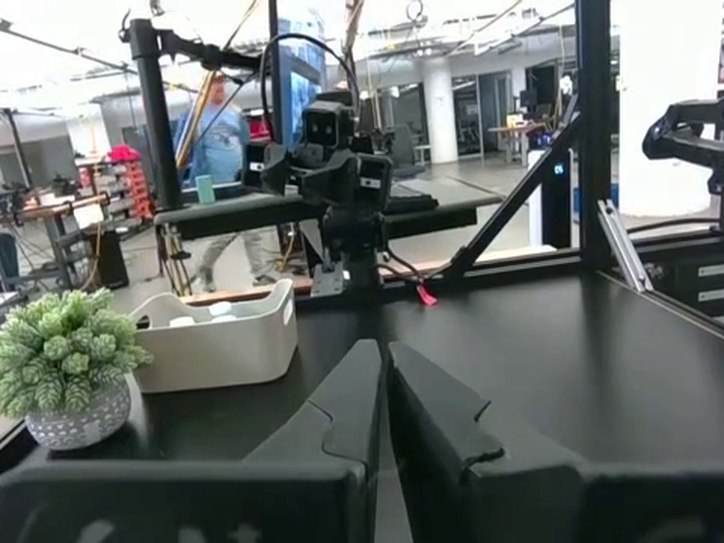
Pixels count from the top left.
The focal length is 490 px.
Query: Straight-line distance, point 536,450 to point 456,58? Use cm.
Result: 418.1 cm
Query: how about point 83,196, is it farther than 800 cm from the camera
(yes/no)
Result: no
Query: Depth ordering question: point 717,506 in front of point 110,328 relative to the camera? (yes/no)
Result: yes
